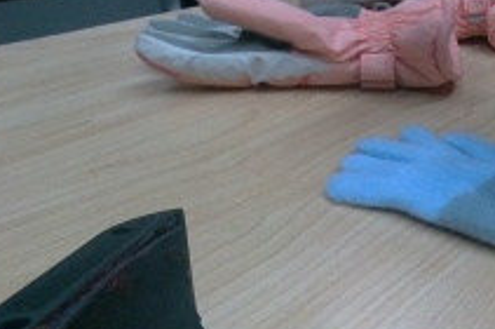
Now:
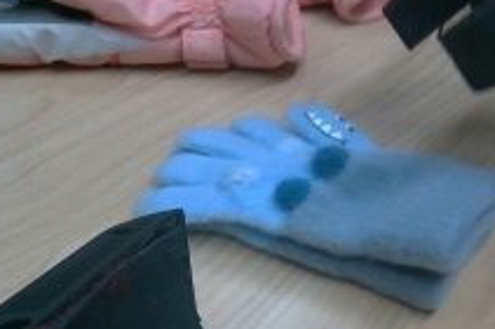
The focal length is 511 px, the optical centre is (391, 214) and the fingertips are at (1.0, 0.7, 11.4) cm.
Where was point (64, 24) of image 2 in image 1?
[270, 52]
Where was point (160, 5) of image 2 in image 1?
[344, 35]
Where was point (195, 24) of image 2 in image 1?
[372, 49]
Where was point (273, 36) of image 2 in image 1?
[438, 56]
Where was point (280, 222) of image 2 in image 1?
[441, 207]
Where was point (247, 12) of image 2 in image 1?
[416, 37]
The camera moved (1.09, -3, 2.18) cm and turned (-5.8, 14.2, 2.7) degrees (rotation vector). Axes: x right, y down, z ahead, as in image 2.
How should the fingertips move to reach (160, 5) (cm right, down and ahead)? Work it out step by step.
In image 1: (344, 35)
Lens distortion: small
With the camera's turn undone = (344, 35) rotated by (5.8, -14.2, -2.7) degrees = (194, -33)
Shift in y = -33 - 5 = -38 px
Pixels from centre = -33 - 214 = -247 px
Depth = (focal length * move down - pixels from centre * move ahead) / shift = (511 * (-3) - (-247) * 2.18) / (-38) = (-1533 - (-538.46)) / (-38) = -994.54 / (-38) = 26.2 cm
Right of the camera = (x - centre x) * depth / focal length = (160 - 391) * 26.2 / 511 = -11.8 cm
Down from the camera = (y - centre y) * depth / focal length = (5 - 214) * 26.2 / 511 = -10.7 cm
Offset = (right, down, depth) - fingertips = (-11.8, -10.7, 26.2) - (1.0, 0.7, 11.4) = (-12.8, -11.4, 14.8) cm
Between the fingers? no
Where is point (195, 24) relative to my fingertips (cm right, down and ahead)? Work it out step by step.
In image 1: (372, 49)
Lens distortion: small
With the camera's turn undone = (372, 49) rotated by (5.8, -14.2, -2.7) degrees = (228, -15)
Shift in y = -15 - 24 = -39 px
Pixels from centre = -15 - 214 = -229 px
Depth = (focal length * move down - pixels from centre * move ahead) / shift = (511 * (-3) - (-229) * 2.18) / (-39) = (-1533 - (-499.22)) / (-39) = -1033.78 / (-39) = 26.5 cm
Right of the camera = (x - centre x) * depth / focal length = (195 - 391) * 26.5 / 511 = -10.2 cm
Down from the camera = (y - centre y) * depth / focal length = (24 - 214) * 26.5 / 511 = -9.9 cm
Offset = (right, down, depth) - fingertips = (-10.2, -9.9, 26.5) - (1.0, 0.7, 11.4) = (-11.2, -10.6, 15.1) cm
Between the fingers? no
